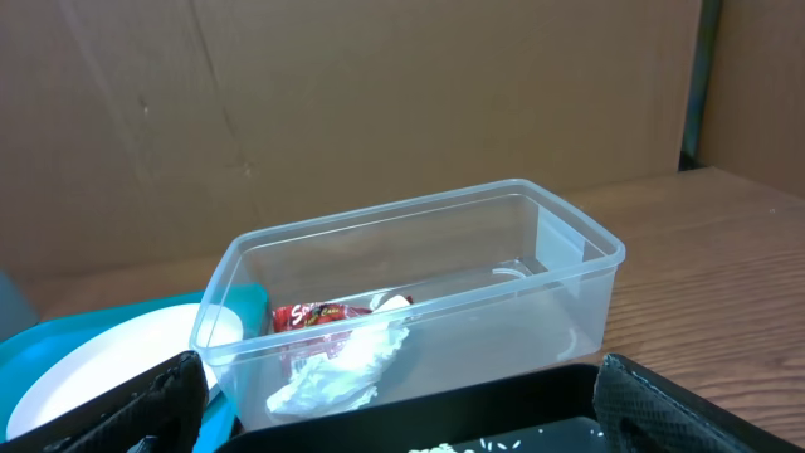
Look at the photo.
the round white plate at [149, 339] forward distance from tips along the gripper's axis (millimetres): 260
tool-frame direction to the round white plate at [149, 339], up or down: down
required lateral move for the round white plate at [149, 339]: left
